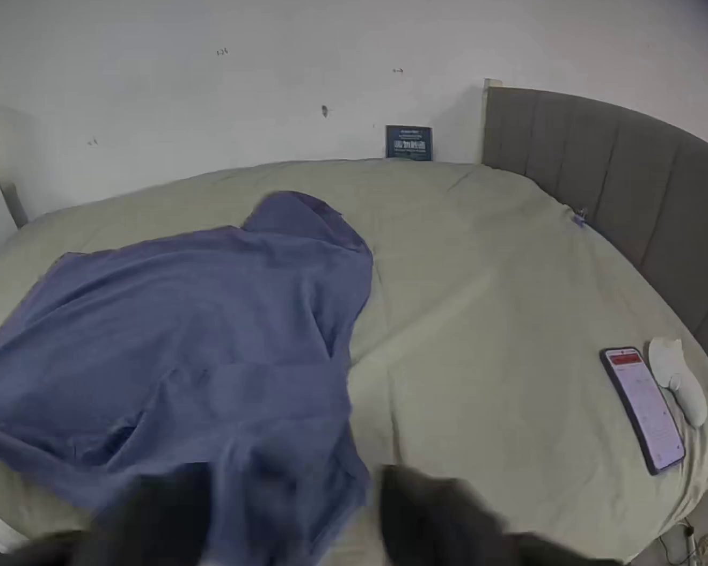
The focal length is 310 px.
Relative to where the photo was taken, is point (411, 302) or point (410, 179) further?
point (410, 179)

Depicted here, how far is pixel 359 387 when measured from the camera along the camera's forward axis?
0.25 metres

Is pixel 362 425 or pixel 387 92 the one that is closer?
pixel 362 425

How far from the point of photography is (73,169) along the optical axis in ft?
3.04

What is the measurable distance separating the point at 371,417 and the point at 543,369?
0.615 ft

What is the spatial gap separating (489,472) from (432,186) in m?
0.64

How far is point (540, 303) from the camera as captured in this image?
348 millimetres

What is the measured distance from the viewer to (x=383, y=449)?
0.21m

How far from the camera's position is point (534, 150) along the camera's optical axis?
0.73m

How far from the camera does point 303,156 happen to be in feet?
3.61

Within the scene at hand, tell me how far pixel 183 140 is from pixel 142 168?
22.5 cm

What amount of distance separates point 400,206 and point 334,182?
0.825 feet

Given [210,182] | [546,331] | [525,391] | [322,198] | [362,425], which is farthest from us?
[210,182]

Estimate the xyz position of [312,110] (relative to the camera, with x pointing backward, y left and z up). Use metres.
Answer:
(-1.014, 0.124, 0.638)

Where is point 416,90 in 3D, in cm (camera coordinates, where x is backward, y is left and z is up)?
(-100.5, -25.7, 71.8)

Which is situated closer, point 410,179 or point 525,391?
point 525,391

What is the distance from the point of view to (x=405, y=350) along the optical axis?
0.29 metres

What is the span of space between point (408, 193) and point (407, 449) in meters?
0.56

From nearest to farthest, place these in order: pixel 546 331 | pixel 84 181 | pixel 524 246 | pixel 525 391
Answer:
pixel 525 391 → pixel 546 331 → pixel 524 246 → pixel 84 181

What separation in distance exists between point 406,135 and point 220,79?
2.320ft

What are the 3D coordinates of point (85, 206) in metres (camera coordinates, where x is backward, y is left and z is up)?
(-0.906, 1.071, 0.376)

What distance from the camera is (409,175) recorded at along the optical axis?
2.669ft

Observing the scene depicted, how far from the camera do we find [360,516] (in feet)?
0.56
